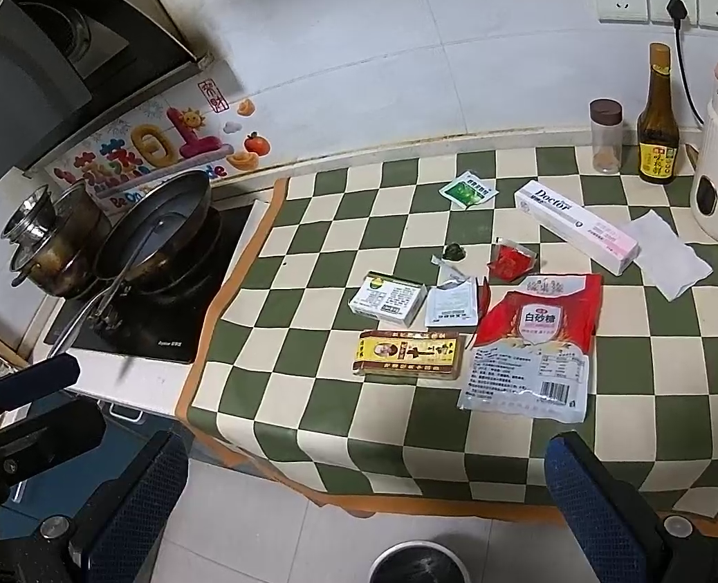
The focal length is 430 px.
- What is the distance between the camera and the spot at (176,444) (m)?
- Looks like 0.108 meters.
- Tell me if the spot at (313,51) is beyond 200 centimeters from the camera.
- no
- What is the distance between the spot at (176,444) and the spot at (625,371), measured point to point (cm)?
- My estimate is 51.9 centimeters.
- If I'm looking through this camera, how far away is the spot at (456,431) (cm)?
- That's 50.2 centimeters.
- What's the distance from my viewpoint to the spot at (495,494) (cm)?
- 53.5 centimeters from the camera.
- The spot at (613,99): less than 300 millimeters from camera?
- no
